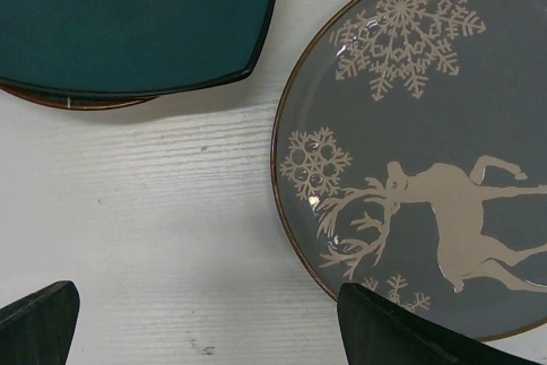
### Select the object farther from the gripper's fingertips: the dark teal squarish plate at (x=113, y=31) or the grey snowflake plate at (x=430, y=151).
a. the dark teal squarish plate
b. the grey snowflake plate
b. the grey snowflake plate

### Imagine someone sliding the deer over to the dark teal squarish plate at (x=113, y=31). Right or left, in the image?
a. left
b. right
a. left

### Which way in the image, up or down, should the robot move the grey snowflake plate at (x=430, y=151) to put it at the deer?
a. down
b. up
a. down

